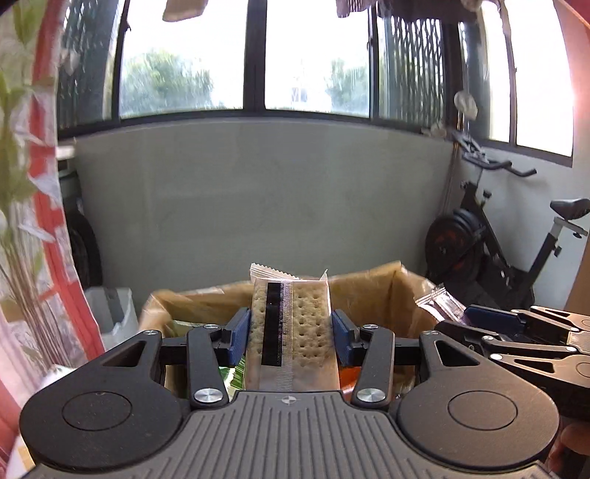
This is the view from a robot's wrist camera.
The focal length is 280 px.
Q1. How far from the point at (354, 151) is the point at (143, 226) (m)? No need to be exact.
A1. 1.16

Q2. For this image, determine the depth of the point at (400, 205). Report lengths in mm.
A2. 1620

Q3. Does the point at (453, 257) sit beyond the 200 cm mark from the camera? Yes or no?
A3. No.

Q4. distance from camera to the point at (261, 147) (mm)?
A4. 1256

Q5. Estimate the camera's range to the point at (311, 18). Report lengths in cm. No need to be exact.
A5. 118

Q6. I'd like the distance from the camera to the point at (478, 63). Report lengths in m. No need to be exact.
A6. 1.32

